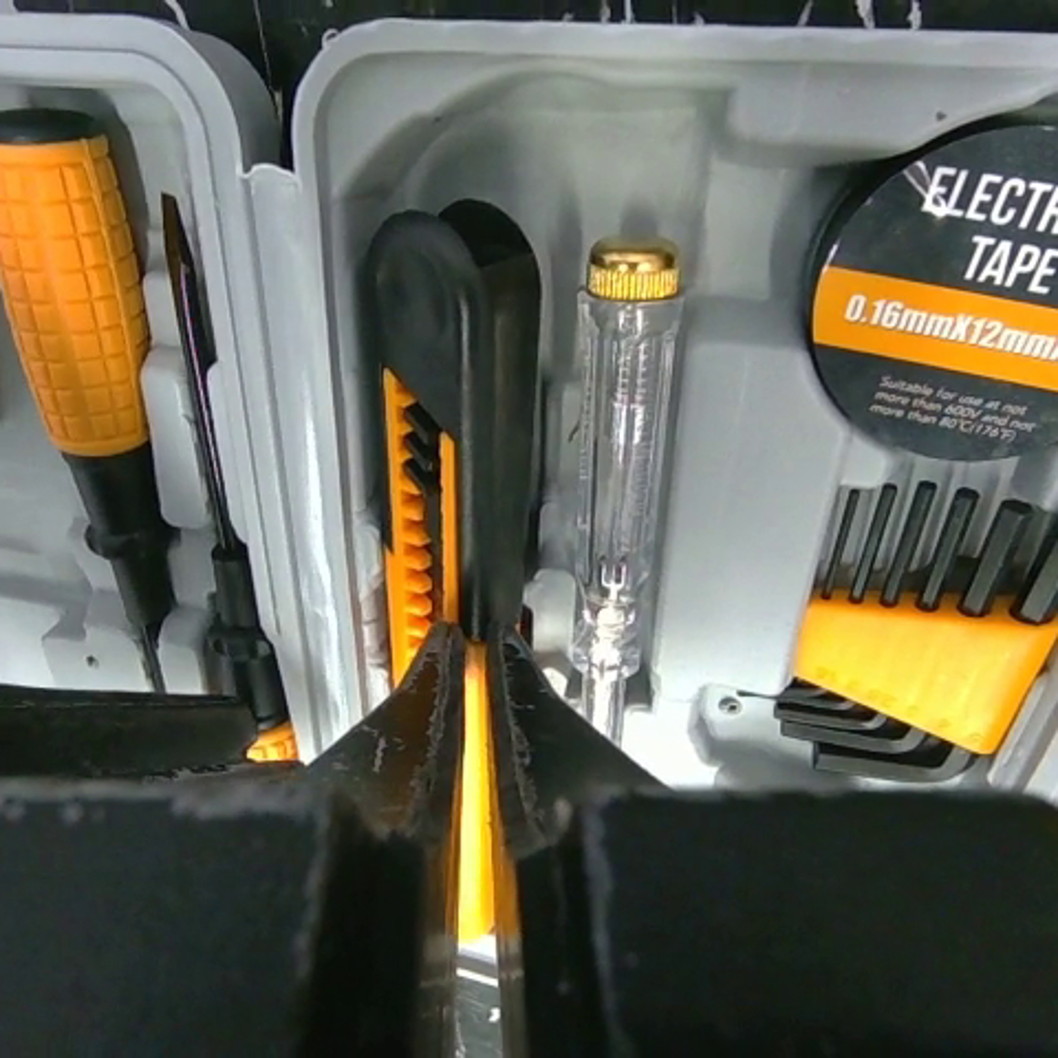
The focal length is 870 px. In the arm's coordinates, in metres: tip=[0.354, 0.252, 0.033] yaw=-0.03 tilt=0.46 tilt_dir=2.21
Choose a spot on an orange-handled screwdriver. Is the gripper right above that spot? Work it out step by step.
Orange-handled screwdriver: at (56, 219)
Spot straight below the gripper: (478, 650)
Error right in the picture ≈ -0.068 m
Error up in the picture ≈ 0.068 m
Picture right, in the arm's axes = (cos(yaw), sin(yaw)) = (cos(-0.03), sin(-0.03)) = (1.000, -0.030)
Picture up, in the arm's axes = (-sin(yaw), cos(yaw)) = (0.030, 1.000)
Move = error right × picture right + error up × picture up = -0.068 × (1.000, -0.030) + 0.068 × (0.030, 1.000) = (-0.066, 0.070) m
Target = tip + move = (0.354, 0.252) + (-0.066, 0.070) = (0.288, 0.322) m
Length of the move = √((-0.066)² + 0.070²) = 0.096 m
Lined up (within 0.02 m)? 0.096 ≥ 0.02, so no
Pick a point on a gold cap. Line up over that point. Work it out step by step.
Gold cap: at (629, 270)
Spot straight below the gripper: (478, 650)
Error right in the picture ≈ 0.021 m
Error up in the picture ≈ 0.064 m
Picture right, in the arm's axes = (cos(yaw), sin(yaw)) = (cos(-0.03), sin(-0.03)) = (1.000, -0.030)
Picture up, in the arm's axes = (-sin(yaw), cos(yaw)) = (0.030, 1.000)
Move = error right × picture right + error up × picture up = 0.021 × (1.000, -0.030) + 0.064 × (0.030, 1.000) = (0.023, 0.063) m
Target = tip + move = (0.354, 0.252) + (0.023, 0.063) = (0.377, 0.315) m
Length of the move = √(0.023² + 0.063²) = 0.067 m
Already lined up (within 0.02 m)? 0.067 ≥ 0.02, so no
